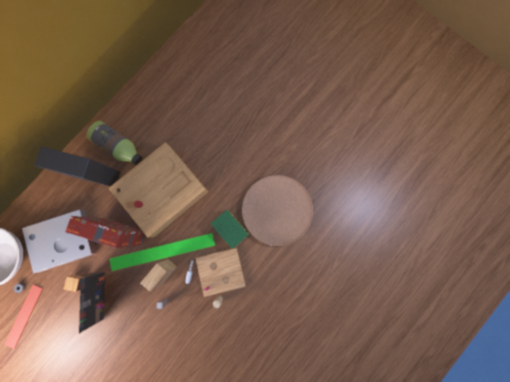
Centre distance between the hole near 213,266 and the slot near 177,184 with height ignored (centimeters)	23 centimetres
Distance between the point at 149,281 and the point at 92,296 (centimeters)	16 centimetres
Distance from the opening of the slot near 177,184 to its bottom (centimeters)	1 centimetre
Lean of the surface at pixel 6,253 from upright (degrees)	90°
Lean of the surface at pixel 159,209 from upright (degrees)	90°
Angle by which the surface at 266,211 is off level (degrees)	0°
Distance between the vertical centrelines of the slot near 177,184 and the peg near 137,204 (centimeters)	11 centimetres
